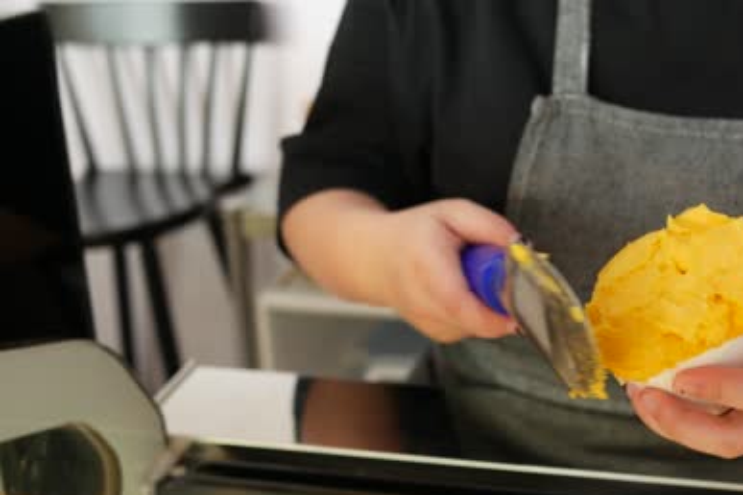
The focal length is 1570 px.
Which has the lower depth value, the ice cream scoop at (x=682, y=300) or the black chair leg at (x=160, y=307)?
The ice cream scoop is the nearer one.

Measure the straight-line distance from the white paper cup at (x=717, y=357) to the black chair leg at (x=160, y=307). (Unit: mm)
I get 2132 mm.

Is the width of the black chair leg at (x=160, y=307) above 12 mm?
Yes.

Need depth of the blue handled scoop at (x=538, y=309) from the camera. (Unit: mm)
Estimated at 781 mm.

